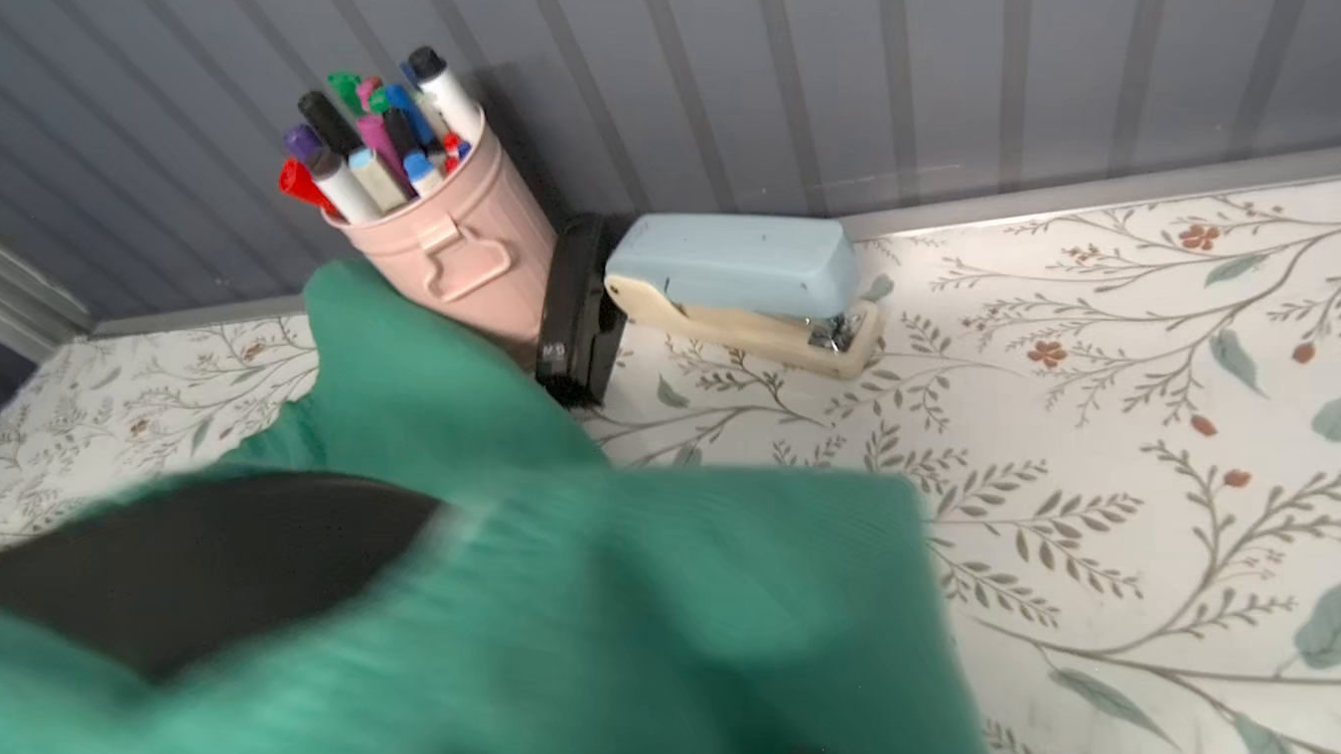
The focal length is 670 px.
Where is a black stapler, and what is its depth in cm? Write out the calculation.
Pixel: (579, 340)
Opposite edges: (544, 303), (623, 316)
Size in pixels = √((623 − 544)² + (316 − 303)²) = 80 px
Physical size ≈ 4.5 cm
Depth = focal length × physical size ÷ size in pixels = 670 × 4.5 ÷ 80 = 37.7 cm
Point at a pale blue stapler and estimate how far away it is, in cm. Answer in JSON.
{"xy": [751, 282], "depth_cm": 30.8}
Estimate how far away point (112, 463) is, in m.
0.46
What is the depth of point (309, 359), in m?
0.47
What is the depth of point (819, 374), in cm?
33.4
